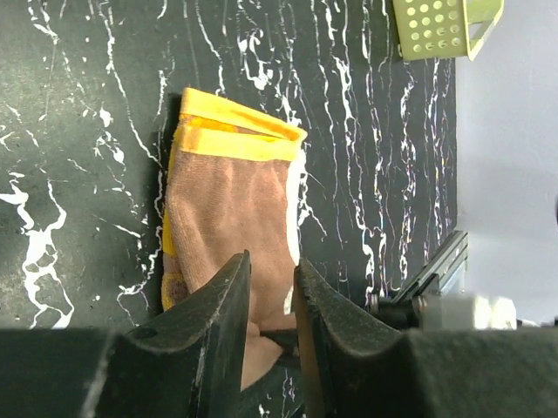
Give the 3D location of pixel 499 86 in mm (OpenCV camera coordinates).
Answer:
(401, -223, 687)

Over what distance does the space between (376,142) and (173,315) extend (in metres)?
0.42

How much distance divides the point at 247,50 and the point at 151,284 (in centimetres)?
18.3

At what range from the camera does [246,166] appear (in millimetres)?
269

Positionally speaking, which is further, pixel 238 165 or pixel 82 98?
pixel 238 165

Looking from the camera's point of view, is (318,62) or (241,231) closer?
(241,231)

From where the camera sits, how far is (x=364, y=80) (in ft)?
1.40

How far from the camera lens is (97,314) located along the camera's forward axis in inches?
8.33

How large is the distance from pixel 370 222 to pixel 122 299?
1.067 feet

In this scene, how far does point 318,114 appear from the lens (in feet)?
1.20

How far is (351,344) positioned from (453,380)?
1.32 inches

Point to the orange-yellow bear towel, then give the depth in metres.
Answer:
(230,200), 0.260 metres

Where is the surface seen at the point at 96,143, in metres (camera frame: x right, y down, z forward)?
(-0.100, -0.036, 0.204)

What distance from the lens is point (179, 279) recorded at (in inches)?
9.30

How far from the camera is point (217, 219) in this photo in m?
0.25

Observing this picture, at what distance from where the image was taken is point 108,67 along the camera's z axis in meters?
0.21

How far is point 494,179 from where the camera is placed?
737mm

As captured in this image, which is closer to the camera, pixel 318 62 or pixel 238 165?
pixel 238 165
